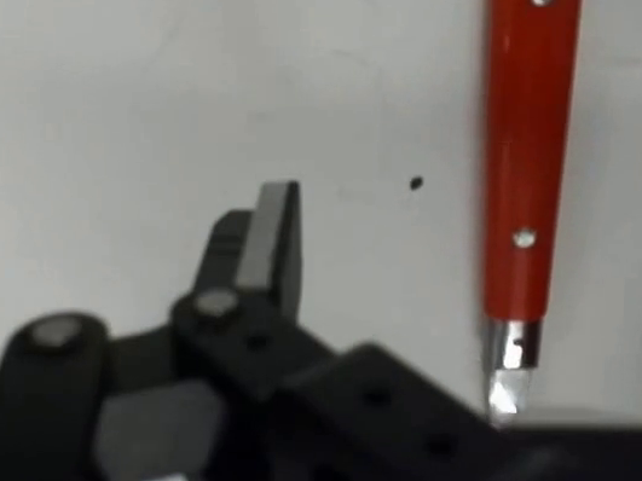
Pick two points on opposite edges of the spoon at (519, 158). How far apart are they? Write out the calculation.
Actual size: about 1.6 cm
Edge pixels: (483, 155), (563, 162)
Size in the image = sqrt((563 - 483)^2 + (162 - 155)^2) = 80 px
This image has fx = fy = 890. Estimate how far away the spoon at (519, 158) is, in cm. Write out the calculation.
Depth = focal length * actual size / size in the image = 890 * 1.6 / 80 = 17.8 cm
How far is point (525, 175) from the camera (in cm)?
17.8
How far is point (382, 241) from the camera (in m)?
0.191
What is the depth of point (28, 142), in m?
0.184
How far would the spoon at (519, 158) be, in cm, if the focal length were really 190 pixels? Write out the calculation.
Depth = focal length * actual size / size in the image = 190 * 1.6 / 80 = 3.8 cm
